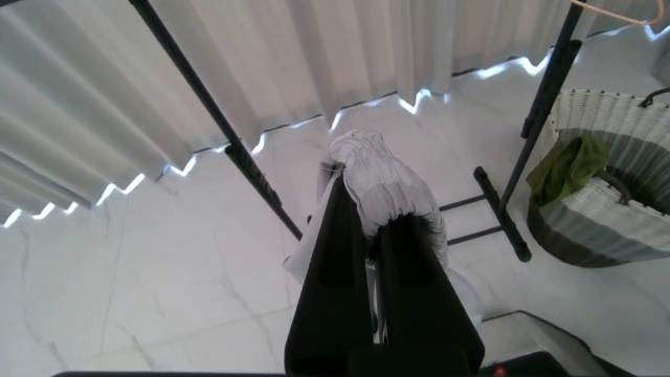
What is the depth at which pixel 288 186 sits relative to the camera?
1.565m

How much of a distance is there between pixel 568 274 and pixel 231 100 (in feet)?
4.794

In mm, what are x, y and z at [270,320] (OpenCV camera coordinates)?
(-241, 491, 1267)

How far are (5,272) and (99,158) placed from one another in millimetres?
748

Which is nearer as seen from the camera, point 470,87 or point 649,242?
point 649,242

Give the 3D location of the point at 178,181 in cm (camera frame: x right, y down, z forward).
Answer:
(-79.2, -4.2, 170.9)

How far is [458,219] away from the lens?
1313 mm

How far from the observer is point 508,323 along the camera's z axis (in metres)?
0.877

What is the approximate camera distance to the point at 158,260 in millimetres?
1506

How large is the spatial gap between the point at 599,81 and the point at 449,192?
0.868 m

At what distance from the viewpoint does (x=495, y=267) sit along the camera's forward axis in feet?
3.916

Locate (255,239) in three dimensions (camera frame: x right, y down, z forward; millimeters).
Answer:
(-339, 212, 1457)

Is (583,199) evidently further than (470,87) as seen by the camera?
No

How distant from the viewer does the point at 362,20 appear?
132.2 cm

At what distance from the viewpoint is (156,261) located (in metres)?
1.505

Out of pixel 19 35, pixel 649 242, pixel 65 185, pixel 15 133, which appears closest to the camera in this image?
pixel 649 242

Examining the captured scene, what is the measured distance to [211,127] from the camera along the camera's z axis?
1.645m

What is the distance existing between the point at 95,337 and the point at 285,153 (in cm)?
112.1

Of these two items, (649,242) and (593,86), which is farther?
(593,86)

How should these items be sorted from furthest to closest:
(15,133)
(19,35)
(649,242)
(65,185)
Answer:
(65,185) → (15,133) → (19,35) → (649,242)

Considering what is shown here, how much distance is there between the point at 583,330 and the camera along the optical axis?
1.052 m

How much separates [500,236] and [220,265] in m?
1.119

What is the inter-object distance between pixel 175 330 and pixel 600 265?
1.524 metres
